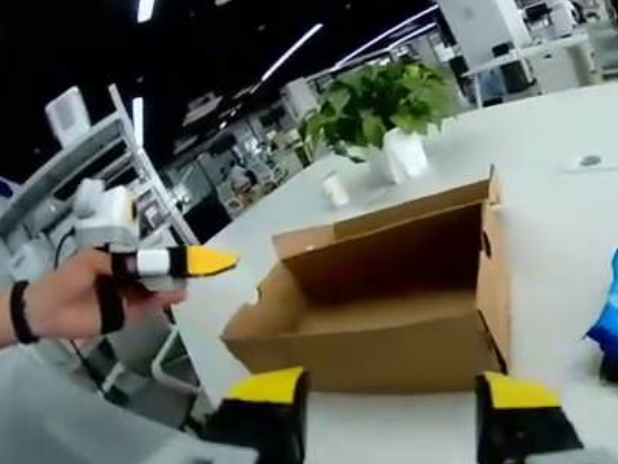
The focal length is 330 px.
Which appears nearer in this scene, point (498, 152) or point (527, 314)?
point (527, 314)

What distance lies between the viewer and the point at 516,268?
0.296 meters

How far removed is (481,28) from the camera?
3.903 metres

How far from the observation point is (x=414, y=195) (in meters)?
0.638

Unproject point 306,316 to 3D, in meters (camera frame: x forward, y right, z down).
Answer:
(0.455, -0.006, 0.119)

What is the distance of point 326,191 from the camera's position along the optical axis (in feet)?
2.775

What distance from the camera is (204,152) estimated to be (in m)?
5.697

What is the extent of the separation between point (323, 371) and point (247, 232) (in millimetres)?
1001

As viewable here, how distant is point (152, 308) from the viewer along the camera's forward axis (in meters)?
0.324

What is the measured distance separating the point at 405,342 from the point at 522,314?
0.421 ft

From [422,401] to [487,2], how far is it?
559.4 centimetres

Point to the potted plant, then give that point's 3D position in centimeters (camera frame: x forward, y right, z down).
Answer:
(377,112), at (65.8, 14.0, -25.9)

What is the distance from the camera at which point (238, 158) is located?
18.845 ft

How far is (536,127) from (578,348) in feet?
2.059

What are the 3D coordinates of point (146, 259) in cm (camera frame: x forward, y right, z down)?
(27.7, -15.4, 2.5)

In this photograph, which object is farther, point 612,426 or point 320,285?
point 320,285

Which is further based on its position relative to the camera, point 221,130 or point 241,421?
point 221,130

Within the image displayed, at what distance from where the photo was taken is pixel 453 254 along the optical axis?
325 millimetres
